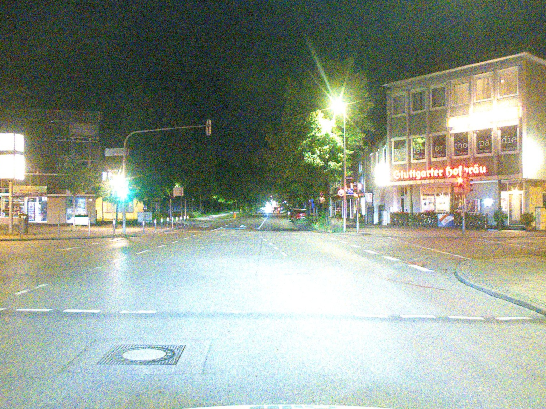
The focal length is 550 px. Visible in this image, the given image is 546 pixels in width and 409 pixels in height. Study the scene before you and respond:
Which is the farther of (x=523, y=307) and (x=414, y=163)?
(x=414, y=163)

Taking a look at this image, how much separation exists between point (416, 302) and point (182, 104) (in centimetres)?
6182

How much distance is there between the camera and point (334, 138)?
127 ft

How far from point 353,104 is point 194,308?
1293 inches

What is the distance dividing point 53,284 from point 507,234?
86.1 ft

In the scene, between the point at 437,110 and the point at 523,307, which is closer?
the point at 523,307

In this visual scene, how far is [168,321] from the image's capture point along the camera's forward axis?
24.5 feet

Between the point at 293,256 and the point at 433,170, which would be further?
the point at 433,170

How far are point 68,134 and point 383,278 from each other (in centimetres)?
4520

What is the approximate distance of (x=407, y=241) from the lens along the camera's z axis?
87.3 ft

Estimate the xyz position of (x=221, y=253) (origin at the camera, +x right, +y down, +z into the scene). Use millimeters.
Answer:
(-1768, 1586, 18766)

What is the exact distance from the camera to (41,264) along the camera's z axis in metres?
14.9

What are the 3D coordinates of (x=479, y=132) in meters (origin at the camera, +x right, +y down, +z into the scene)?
(14.19, -4.76, 38.12)

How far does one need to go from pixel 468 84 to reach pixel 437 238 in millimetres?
12672

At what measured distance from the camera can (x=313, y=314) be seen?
7988 millimetres

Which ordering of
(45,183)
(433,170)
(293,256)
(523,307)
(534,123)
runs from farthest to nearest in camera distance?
(45,183), (433,170), (534,123), (293,256), (523,307)

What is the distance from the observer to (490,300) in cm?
956

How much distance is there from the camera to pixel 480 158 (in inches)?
1395

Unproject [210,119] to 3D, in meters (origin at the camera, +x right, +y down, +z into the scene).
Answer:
(-3.76, -4.89, 33.17)

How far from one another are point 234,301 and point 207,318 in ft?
4.27

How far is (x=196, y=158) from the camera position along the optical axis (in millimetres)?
66731

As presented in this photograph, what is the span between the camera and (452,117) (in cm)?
3663

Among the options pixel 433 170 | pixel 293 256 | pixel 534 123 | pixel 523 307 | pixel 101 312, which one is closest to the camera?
pixel 101 312
